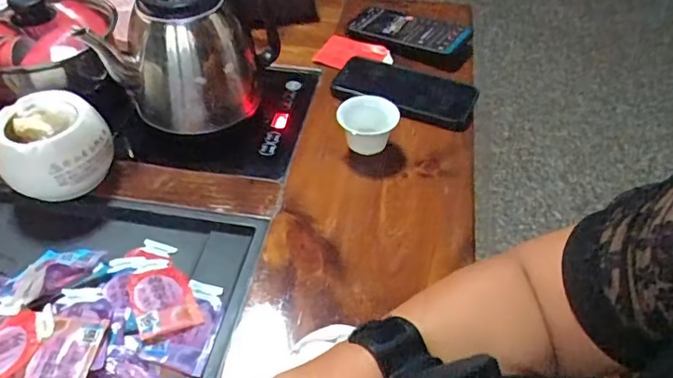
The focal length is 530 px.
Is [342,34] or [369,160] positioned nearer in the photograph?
[369,160]

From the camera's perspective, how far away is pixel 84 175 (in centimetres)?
48.7

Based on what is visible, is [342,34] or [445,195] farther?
[342,34]

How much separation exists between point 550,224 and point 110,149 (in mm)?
1319

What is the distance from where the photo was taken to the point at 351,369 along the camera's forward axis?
1.003 ft

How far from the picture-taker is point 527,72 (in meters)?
2.445

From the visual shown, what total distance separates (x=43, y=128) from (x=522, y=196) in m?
1.367

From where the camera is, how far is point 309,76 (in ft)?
2.198

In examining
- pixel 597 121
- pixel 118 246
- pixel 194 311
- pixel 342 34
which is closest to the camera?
pixel 194 311

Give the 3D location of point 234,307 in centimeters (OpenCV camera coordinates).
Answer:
(-8.4, 9.8, 43.3)

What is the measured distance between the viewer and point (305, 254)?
0.456 metres

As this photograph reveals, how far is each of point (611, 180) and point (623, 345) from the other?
61.47 inches

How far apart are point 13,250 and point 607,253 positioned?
1.586 feet

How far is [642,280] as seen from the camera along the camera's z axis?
289 mm

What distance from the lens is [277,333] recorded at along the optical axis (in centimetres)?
40.6

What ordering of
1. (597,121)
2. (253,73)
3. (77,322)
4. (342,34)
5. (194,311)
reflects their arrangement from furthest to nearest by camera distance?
1. (597,121)
2. (342,34)
3. (253,73)
4. (194,311)
5. (77,322)

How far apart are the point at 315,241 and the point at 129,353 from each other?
0.172 meters

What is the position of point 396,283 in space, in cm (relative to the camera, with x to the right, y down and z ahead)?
(5.1, 8.0, 44.4)

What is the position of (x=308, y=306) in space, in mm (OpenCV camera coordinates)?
(-23, 95, 421)

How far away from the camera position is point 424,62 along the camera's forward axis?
0.690m

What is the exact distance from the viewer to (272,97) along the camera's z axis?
623 mm

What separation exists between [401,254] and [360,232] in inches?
1.70

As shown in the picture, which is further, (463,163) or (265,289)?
(463,163)
